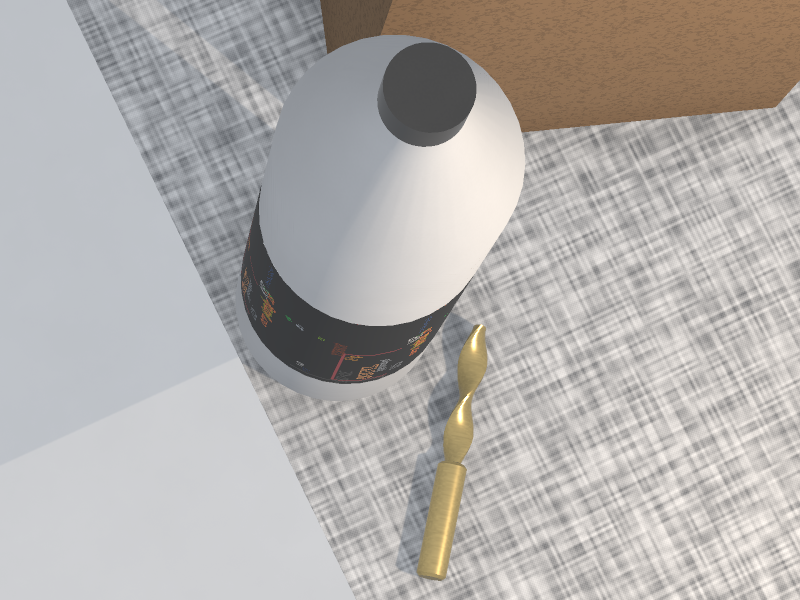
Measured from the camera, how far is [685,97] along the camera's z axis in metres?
1.103

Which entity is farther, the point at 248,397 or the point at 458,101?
the point at 248,397

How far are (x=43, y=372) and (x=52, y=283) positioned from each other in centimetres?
6.7

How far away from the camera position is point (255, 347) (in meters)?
1.069

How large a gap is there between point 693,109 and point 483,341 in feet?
0.473

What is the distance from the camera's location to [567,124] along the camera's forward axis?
3.676 feet

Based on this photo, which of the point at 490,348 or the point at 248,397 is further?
the point at 248,397

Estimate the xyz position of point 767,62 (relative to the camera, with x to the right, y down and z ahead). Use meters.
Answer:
(0.156, -0.101, 1.067)

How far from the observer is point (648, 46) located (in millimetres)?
1020

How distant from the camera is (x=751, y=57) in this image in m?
1.056

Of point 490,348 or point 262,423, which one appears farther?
point 262,423

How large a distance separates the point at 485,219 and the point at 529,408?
0.827ft

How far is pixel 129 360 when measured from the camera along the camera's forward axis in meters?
1.846

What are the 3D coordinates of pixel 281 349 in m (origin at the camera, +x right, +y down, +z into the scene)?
(-0.048, 0.020, 1.028)

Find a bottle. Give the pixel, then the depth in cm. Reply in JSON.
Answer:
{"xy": [374, 213], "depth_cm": 83.8}

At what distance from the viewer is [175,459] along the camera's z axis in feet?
6.019

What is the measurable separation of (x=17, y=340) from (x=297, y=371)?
32.61 inches

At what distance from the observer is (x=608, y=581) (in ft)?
3.554
